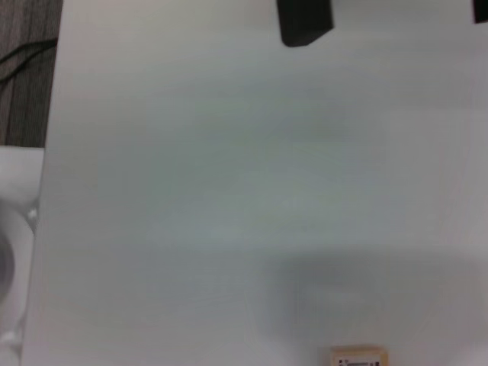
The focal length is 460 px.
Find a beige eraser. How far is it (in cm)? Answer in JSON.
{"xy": [348, 354], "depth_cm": 19.5}
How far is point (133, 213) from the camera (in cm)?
21.2
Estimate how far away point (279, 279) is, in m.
0.203
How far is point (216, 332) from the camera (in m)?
0.200
